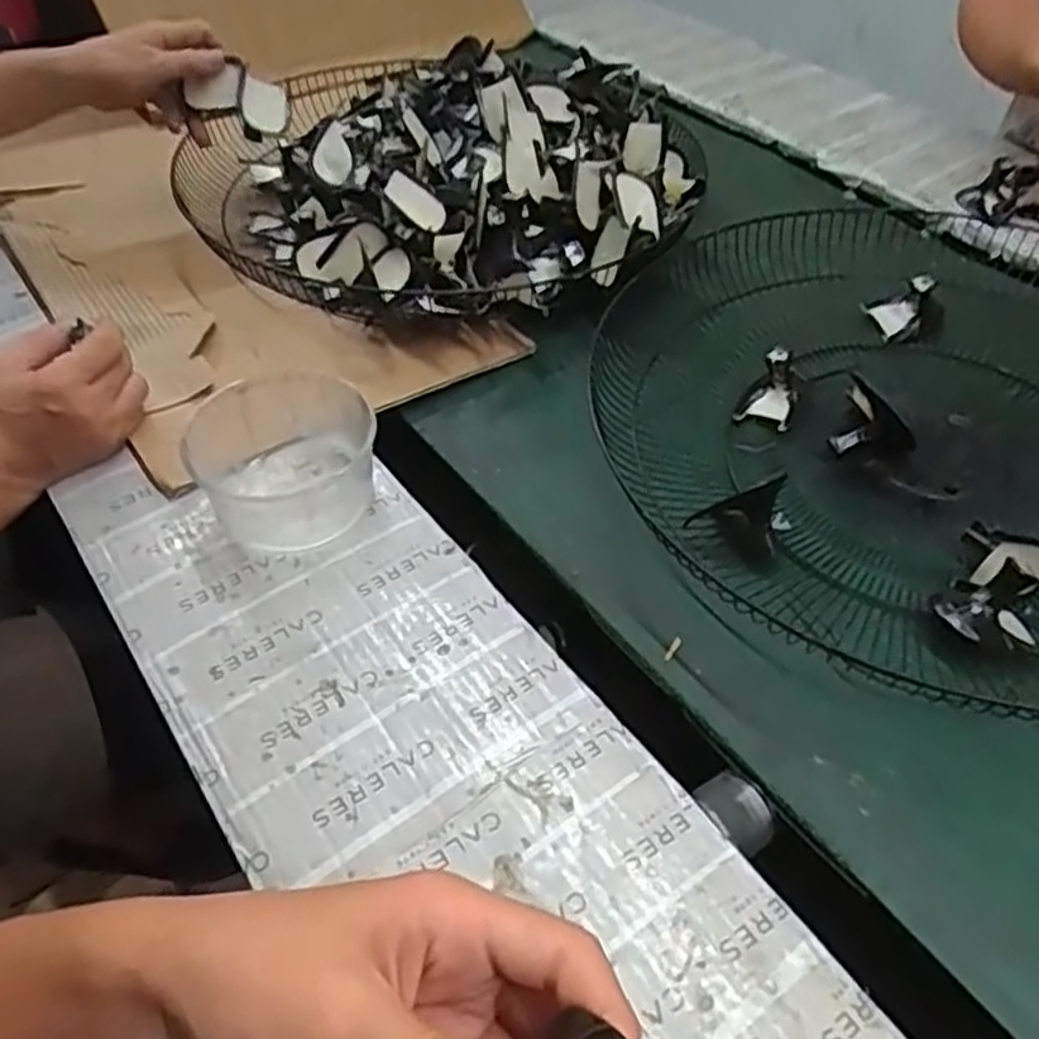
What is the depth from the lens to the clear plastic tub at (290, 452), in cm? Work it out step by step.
Opposite edges: (180, 452), (372, 452)
Physical size across the line of sight ≈ 12.4 cm
Apparent size = 372 - 180 = 192 px
Focal length ≈ 850 px
Distance from the camera = focal length * physical size / apparent size = 850 * 12.4 / 192 = 54.9 cm
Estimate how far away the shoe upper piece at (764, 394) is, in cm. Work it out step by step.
Opposite edges: (779, 345), (735, 423)
Physical size across the line of sight ≈ 6.6 cm
Apparent size = sqrt((779 - 735)^2 + (423 - 345)^2) = 90 px
Distance from the camera = focal length * physical size / apparent size = 850 * 6.6 / 90 = 62.3 cm
